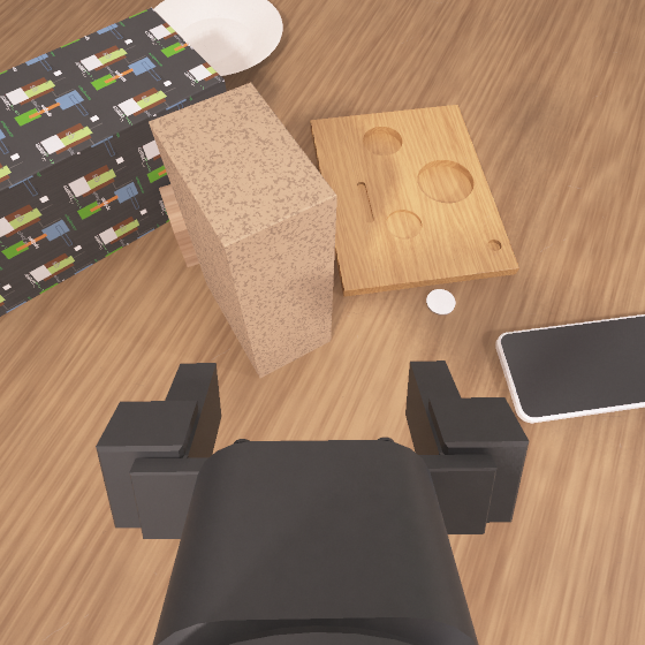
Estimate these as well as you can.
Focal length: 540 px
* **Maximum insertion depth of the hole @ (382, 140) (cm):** 0.8 centimeters
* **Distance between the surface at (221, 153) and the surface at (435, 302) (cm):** 22.0 centimeters
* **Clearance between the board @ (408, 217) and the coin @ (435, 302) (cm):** 0.5 centimeters
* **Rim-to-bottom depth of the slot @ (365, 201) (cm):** 0.3 centimeters
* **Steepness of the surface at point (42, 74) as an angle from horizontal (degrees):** 0 deg
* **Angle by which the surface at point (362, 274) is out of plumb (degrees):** 90 deg
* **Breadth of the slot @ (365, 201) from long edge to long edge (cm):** 0.8 centimeters
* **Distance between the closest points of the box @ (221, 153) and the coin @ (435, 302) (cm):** 8.3 centimeters
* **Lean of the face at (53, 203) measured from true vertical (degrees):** 0 deg
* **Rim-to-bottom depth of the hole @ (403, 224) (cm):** 0.3 centimeters
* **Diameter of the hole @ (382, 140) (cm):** 3.6 centimeters
